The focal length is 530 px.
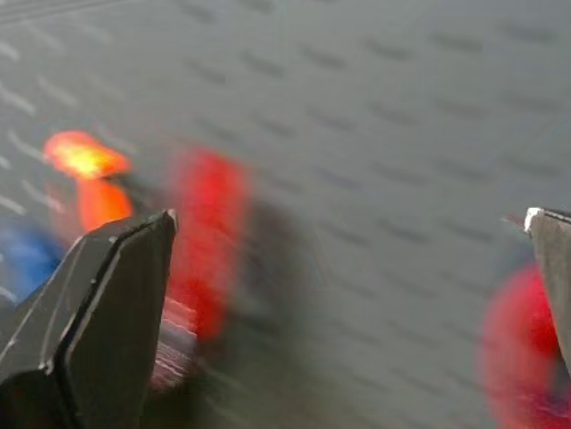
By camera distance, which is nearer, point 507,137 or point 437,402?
point 507,137

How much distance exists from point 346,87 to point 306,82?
0.02 meters

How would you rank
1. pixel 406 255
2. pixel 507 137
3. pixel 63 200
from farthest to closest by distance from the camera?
pixel 63 200
pixel 406 255
pixel 507 137

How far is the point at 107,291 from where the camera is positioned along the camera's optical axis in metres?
0.07

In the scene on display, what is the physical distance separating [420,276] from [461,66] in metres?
0.09

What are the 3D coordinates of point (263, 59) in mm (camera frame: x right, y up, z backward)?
(-9, 62, -208)

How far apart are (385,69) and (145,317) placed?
5.58 inches

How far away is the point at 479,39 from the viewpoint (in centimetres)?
18.2

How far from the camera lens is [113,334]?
0.249 feet

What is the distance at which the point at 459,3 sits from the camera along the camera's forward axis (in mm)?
179

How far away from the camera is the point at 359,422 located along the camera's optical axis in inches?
10.35

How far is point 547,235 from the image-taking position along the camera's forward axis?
9.9 cm

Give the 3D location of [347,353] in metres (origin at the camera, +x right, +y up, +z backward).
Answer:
(0.029, -0.064, -0.249)

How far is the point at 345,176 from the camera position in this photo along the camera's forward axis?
8.48 inches

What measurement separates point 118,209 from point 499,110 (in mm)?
175

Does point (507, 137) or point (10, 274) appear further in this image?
point (10, 274)

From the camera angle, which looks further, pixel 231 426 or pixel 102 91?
pixel 231 426

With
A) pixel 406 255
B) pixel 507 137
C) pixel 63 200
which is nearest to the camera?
pixel 507 137

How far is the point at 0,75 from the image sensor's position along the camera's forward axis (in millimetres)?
254

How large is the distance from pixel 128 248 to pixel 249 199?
5.90 inches

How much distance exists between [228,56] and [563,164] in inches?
5.32

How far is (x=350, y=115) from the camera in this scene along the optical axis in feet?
0.68

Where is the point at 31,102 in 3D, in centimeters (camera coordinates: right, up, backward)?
(-12.1, 5.3, -25.3)
